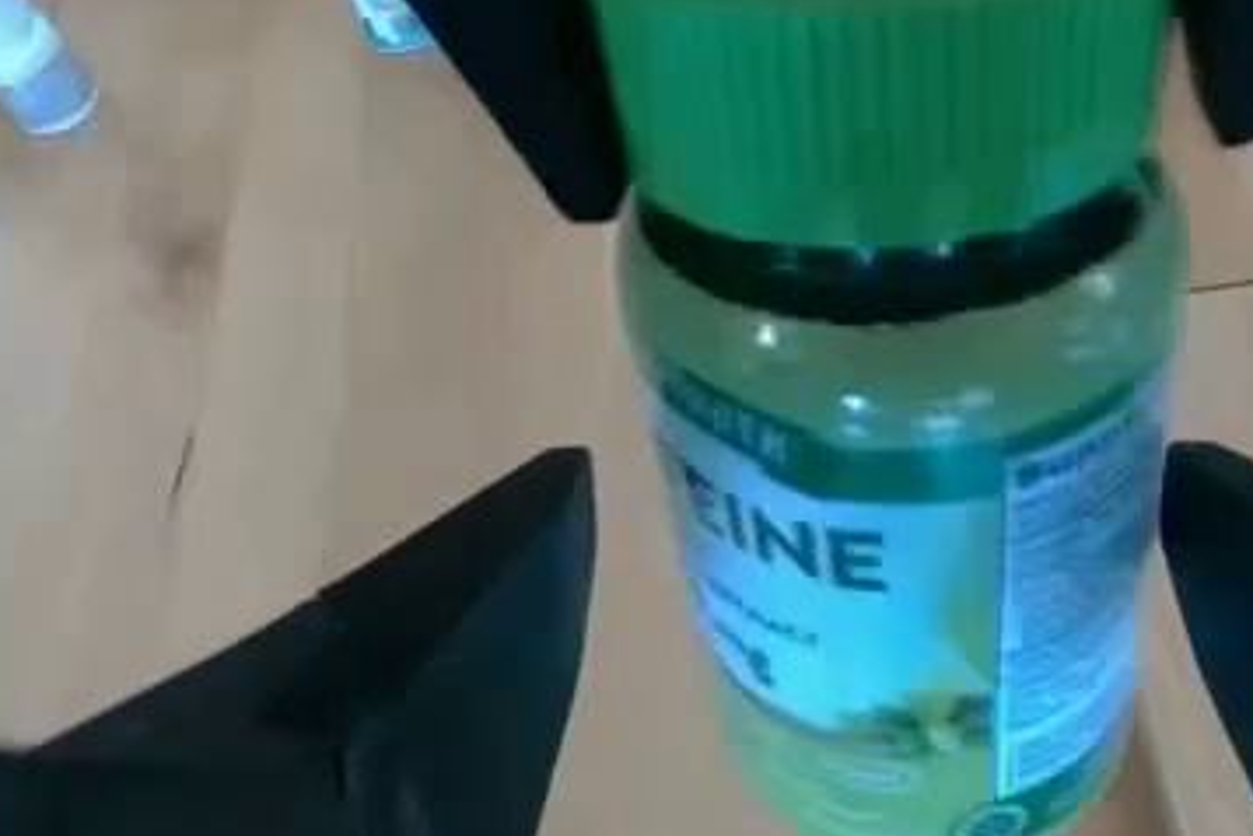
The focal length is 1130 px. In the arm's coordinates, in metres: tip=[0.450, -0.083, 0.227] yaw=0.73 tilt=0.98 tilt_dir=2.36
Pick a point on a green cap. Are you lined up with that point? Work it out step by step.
Green cap: at (887, 50)
Where the gripper would land if lowered vertically: (903, 495)
Error right in the picture ≈ 0.000 m
Error up in the picture ≈ 0.003 m
Picture right, in the arm's axes = (cos(yaw), sin(yaw)) = (cos(0.73), sin(0.73)) = (0.745, 0.667)
Picture up, in the arm's axes = (-sin(yaw), cos(yaw)) = (-0.667, 0.745)
Move = error right × picture right + error up × picture up = 0.000 × (0.745, 0.667) + 0.003 × (-0.667, 0.745) = (-0.002, 0.002) m
Goal = tip + move = (0.450, -0.083) + (-0.002, 0.002) = (0.448, -0.081) m
Length of the move = √((-0.002)² + 0.002²) = 0.003 m
Lined up (within 0.02 m)? 0.003 < 0.02, so yes
